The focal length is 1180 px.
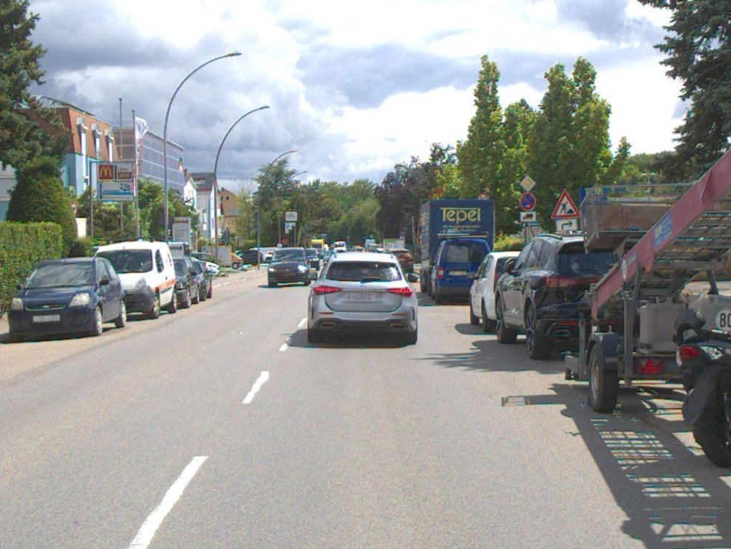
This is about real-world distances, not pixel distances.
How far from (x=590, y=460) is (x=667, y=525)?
2.08 meters

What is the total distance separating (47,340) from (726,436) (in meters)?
16.0

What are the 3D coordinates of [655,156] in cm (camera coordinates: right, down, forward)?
(510, -197, 2069)

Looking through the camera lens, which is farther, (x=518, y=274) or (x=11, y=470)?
(x=518, y=274)

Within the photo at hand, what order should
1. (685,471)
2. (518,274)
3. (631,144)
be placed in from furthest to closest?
(631,144)
(518,274)
(685,471)

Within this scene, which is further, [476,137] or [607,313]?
[476,137]

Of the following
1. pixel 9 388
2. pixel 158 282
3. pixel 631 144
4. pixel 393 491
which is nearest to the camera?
pixel 393 491

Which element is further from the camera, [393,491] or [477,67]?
[477,67]

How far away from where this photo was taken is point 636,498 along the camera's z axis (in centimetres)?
742

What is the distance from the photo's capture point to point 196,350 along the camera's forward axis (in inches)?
722

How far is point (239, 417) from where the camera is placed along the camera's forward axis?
10.8 meters

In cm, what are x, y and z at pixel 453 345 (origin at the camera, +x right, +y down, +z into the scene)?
(144, 110, 1931)

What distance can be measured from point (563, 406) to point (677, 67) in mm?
9252

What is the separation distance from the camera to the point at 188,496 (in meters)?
7.47

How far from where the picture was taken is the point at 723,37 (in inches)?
787

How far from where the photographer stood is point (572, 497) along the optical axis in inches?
295

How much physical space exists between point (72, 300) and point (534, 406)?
41.0 feet

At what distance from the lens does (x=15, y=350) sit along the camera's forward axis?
19947 millimetres

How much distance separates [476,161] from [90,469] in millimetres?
52598

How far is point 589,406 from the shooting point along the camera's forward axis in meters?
11.6

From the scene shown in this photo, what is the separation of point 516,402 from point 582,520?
17.1 feet

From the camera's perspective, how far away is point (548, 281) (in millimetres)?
16493

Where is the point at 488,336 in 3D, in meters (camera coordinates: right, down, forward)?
(2.17, 1.04, 20.79)
